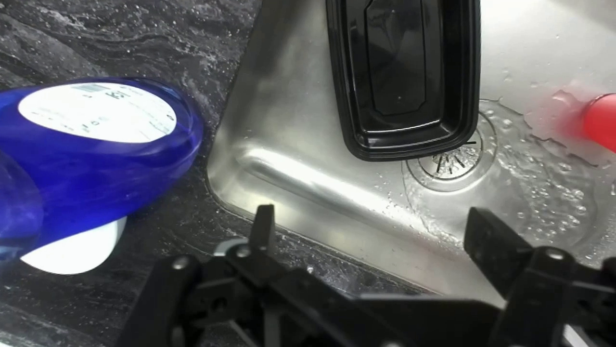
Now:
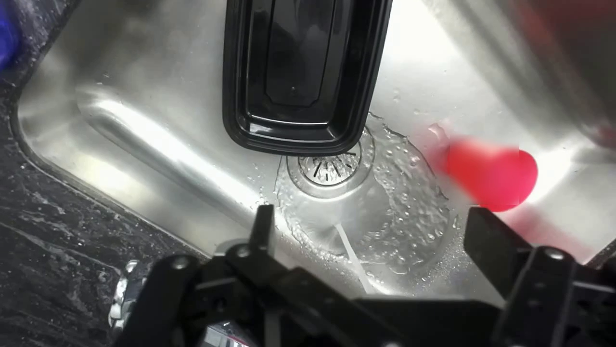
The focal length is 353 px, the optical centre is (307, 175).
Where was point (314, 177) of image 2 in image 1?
[437, 173]
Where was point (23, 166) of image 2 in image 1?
[217, 211]
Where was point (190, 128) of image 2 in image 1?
[318, 155]
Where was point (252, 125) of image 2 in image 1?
[370, 140]
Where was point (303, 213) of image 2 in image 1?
[435, 209]
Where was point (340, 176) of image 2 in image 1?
[464, 167]
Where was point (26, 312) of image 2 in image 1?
hidden
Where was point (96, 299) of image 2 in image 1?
hidden
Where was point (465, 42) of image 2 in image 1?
out of view
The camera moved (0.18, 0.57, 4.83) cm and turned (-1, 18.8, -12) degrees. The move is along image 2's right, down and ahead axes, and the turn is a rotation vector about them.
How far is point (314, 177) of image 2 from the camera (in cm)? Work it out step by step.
In image 1: (437, 173)
Lens distortion: small
Without the rotation = (437, 173) rotated by (1, -18.8, 12) degrees = (315, 181)
Shift in y = 181 − 177 = 4 px, too small to triangulate
Estimated depth ≈ 45.3 cm
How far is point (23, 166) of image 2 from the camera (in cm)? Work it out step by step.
In image 1: (217, 211)
Lens distortion: small
Without the rotation = (217, 211) rotated by (1, -18.8, 12) degrees = (72, 174)
Shift in x = 72 − 23 = 49 px
Pixels from centre = 72 − 307 = -235 px
Depth = (focal length × move right − pixels from centre × move ahead) / shift = (353 × 0.18 − (-235) × 4.83) / 49 = (63.54 − (-1135.05)) / 49 = 1198.59 / 49 = 24.5 cm
